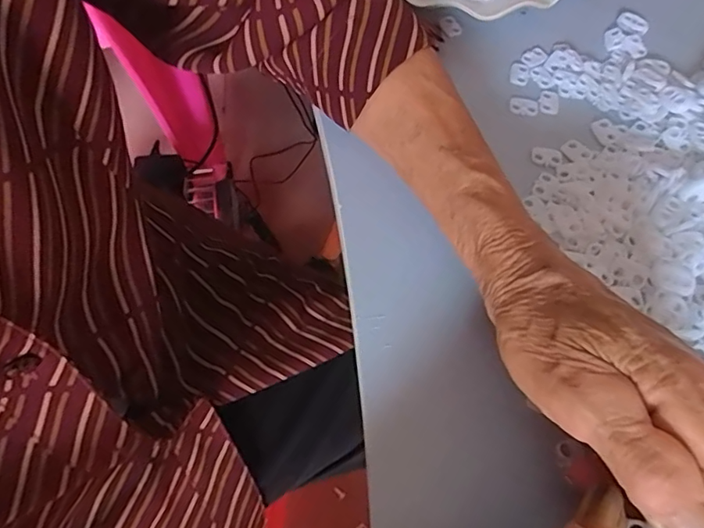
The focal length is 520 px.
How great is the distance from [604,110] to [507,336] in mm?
201

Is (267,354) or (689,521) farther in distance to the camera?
(267,354)

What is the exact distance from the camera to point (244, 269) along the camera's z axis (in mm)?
413

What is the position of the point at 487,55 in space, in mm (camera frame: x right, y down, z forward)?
(93, -143, 338)

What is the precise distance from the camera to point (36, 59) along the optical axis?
202 mm

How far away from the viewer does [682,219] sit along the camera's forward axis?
0.26 meters

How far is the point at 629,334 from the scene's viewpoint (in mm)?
168

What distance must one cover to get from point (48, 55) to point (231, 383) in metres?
0.24

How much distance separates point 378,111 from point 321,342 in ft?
0.70

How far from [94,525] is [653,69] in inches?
17.62

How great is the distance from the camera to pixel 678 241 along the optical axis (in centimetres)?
25.8

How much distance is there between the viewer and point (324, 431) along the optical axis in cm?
44.3

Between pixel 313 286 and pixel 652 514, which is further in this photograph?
pixel 313 286

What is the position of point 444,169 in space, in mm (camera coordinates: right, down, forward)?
(43, -44, 235)

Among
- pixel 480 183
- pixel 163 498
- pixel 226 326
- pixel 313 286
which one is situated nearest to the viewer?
pixel 480 183

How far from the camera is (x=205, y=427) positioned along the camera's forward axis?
0.37 metres

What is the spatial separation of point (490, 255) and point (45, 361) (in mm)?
205

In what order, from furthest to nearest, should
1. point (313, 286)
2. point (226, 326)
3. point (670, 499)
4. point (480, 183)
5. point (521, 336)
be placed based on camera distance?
1. point (313, 286)
2. point (226, 326)
3. point (480, 183)
4. point (521, 336)
5. point (670, 499)

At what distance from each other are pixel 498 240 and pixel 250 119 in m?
1.09

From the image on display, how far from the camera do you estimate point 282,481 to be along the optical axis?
0.42 metres

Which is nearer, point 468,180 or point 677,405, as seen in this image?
point 677,405

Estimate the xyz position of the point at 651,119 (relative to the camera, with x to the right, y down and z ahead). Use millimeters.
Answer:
(185, -90, 300)

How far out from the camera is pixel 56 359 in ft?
0.84
